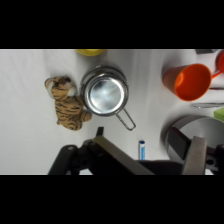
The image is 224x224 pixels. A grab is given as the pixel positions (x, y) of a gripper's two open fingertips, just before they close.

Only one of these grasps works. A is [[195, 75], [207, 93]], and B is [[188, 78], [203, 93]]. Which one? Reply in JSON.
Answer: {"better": "B", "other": "finger_hits_object"}

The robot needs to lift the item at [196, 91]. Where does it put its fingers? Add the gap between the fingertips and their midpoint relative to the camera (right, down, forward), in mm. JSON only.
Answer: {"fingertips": [[174, 59], [181, 76]], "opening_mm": 46, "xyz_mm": [153, -105, 282]}

